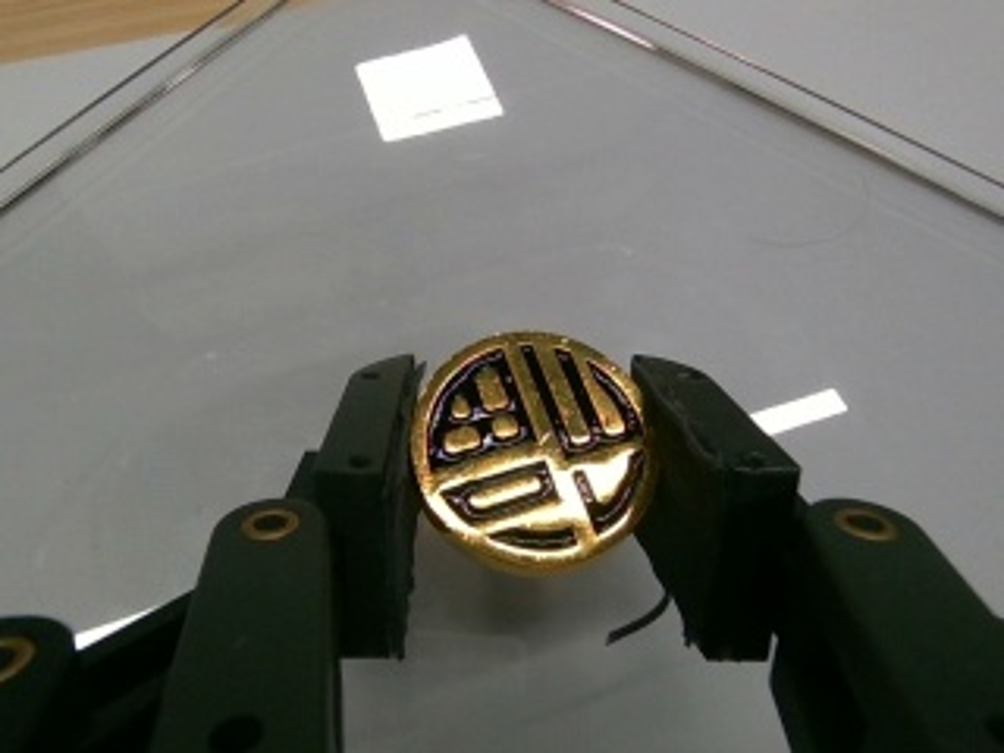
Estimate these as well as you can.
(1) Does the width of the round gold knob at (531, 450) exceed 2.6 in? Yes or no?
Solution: no
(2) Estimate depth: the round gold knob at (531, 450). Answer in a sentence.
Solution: The depth of the round gold knob at (531, 450) is 8.8 cm.
